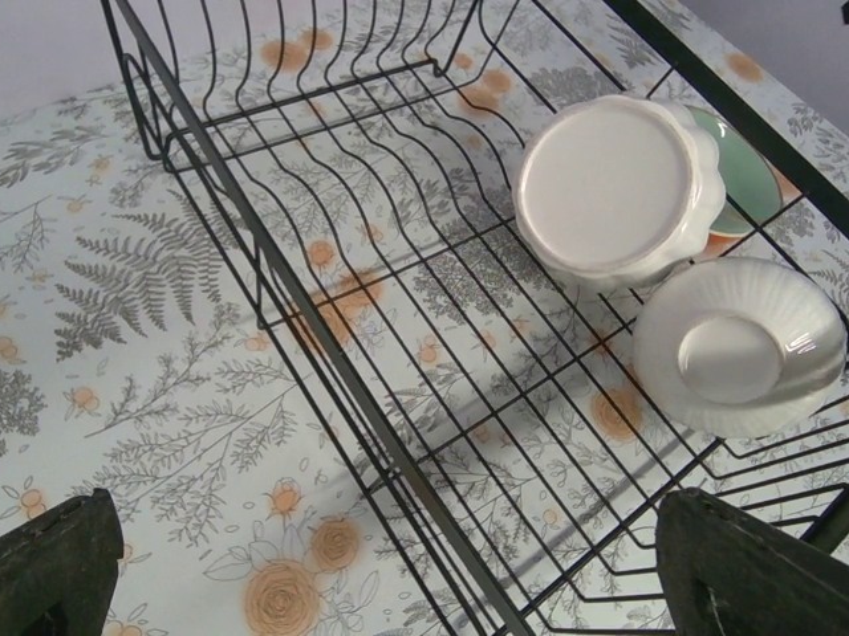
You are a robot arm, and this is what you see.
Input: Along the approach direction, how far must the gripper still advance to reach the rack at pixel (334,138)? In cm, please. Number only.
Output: 41.5
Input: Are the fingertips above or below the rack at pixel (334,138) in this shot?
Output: below
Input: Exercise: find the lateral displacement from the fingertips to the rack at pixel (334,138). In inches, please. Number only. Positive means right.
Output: -1.5
